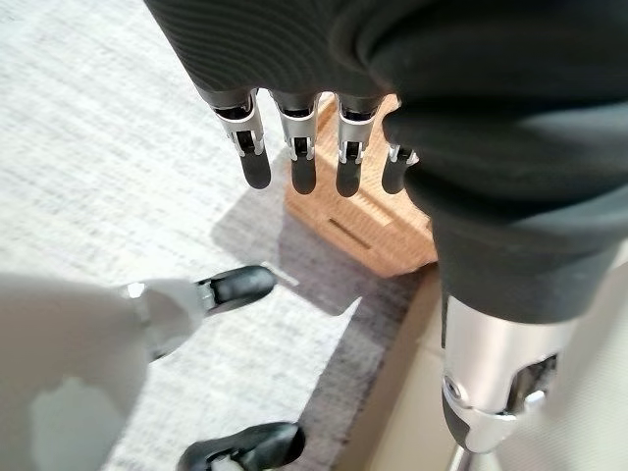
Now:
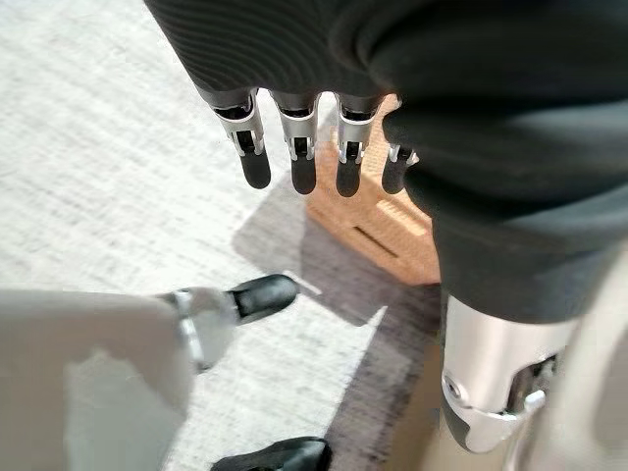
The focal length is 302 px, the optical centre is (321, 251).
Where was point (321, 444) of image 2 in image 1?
[294, 429]
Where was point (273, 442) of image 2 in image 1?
[247, 426]
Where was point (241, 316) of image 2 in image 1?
[217, 304]
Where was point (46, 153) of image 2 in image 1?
[31, 145]
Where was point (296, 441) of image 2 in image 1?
[270, 425]
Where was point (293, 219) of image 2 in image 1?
[272, 213]
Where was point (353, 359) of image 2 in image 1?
[329, 347]
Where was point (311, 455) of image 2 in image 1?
[284, 439]
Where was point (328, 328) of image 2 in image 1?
[304, 317]
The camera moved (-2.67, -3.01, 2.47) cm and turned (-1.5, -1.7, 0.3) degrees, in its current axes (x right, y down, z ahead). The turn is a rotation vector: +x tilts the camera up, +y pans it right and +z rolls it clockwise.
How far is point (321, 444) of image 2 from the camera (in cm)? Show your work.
Same point in image 1: (294, 429)
Lens distortion: small
With the camera's turn undone = (294, 429) rotated by (1.5, 1.7, -0.3) degrees = (304, 418)
Parallax in y = 418 - 444 = -26 px
Pixels from centre = 418 - 251 = 167 px
Depth = (focal length · move down - pixels from centre · move ahead) / parallax = (302 · (-3.01) - 167 · 2.47) / (-26) = (-909.02 - 412.49) / (-26) = -1321.51 / (-26) = 50.8 cm
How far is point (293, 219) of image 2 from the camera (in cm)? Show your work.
Same point in image 1: (272, 213)
Lens distortion: small
With the camera's turn undone = (272, 213) rotated by (1.5, 1.7, -0.3) degrees = (281, 205)
Parallax in y = 205 - 219 = -14 px
Pixels from centre = 205 - 251 = -46 px
Depth = (focal length · move down - pixels from centre · move ahead) / parallax = (302 · (-3.01) - (-46) · 2.47) / (-14) = (-909.02 - (-113.62)) / (-14) = -795.4 / (-14) = 56.8 cm
